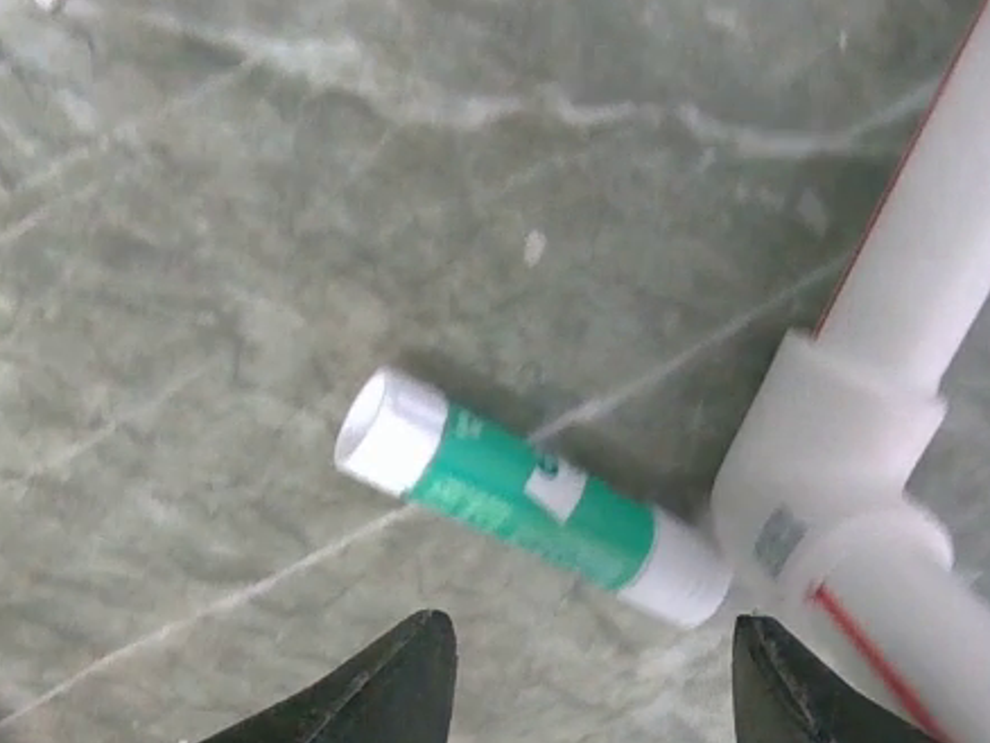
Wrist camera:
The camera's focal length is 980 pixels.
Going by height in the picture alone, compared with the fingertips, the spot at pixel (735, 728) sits lower.
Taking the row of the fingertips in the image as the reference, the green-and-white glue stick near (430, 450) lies above it.
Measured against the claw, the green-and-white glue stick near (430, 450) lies left.
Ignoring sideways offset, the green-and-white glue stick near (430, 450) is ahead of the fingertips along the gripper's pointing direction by 0.03m.
